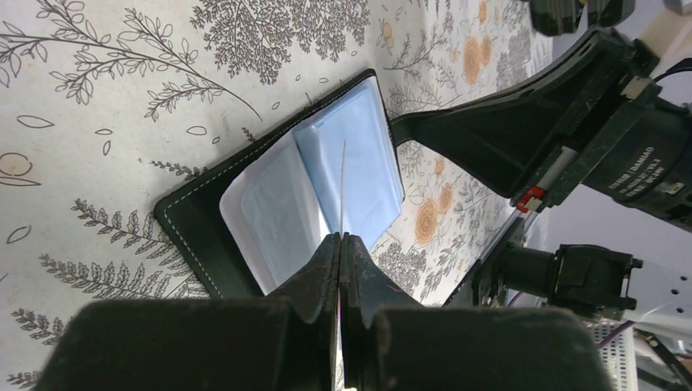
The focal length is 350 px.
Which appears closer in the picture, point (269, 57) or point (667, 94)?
point (269, 57)

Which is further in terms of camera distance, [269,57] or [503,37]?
[503,37]

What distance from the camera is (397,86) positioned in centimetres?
25.6

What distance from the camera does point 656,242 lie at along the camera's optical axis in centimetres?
64.4

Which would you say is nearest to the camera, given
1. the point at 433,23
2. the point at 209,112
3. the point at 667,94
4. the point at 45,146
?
the point at 45,146

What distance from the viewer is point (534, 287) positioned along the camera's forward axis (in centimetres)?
45.9

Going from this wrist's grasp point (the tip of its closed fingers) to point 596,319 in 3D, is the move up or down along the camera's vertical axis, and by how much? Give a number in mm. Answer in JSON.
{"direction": "down", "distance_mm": 121}

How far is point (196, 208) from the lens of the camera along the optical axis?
14.8 centimetres

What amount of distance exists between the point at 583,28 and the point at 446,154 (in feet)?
1.378

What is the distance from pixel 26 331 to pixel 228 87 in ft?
0.372

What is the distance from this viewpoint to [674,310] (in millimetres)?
358

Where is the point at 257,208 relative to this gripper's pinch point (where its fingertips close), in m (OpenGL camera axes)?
(-0.041, 0.014, -0.017)

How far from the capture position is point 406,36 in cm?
25.8

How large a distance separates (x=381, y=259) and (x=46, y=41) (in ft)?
0.728

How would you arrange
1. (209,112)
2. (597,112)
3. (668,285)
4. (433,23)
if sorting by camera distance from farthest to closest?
1. (668,285)
2. (433,23)
3. (597,112)
4. (209,112)

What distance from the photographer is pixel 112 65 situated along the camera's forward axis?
0.395ft

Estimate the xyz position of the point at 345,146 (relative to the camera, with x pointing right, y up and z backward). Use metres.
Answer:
(-0.001, 0.031, -0.203)

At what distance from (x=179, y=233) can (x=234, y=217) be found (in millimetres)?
23

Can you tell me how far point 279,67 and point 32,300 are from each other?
0.135m

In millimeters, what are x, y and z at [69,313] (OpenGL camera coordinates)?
(-96, -39, -120)

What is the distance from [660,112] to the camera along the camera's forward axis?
18.3 centimetres

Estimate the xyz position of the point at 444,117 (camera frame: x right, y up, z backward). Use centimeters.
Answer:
(6.5, 5.5, -23.5)

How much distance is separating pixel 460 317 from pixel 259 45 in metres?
0.164

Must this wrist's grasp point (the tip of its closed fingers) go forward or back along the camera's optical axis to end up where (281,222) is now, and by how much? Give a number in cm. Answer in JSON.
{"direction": "forward", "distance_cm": 3.1}

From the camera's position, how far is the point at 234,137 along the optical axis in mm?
160

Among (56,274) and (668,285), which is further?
(668,285)

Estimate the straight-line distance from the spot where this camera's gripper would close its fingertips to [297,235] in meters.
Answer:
0.049
